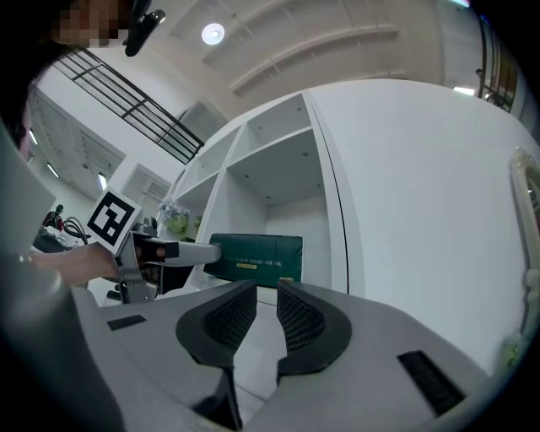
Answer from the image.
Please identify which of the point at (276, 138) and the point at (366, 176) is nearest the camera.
The point at (366, 176)
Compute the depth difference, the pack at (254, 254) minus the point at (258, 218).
Around -27.3 cm
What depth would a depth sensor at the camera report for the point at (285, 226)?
Around 44.9 cm
